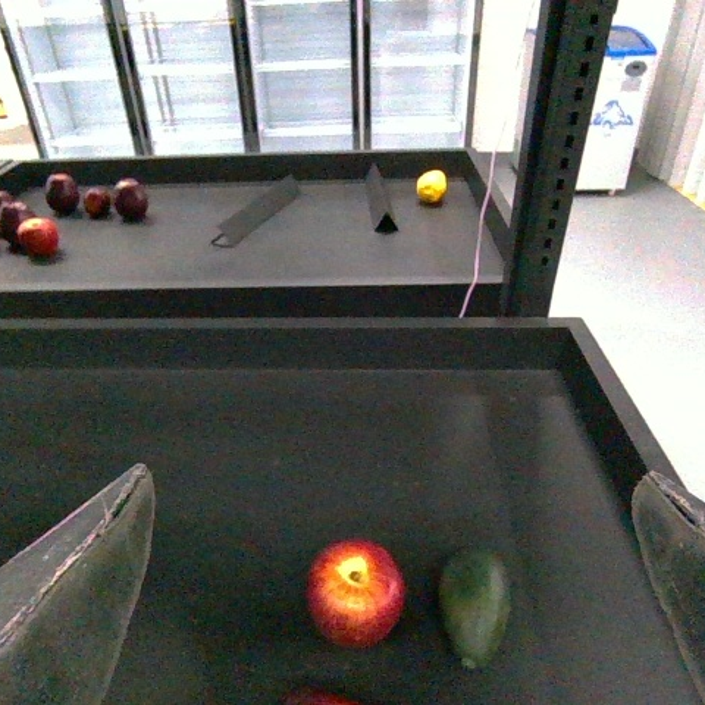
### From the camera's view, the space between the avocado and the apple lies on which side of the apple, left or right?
Right.

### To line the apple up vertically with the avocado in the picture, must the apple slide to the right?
Yes.

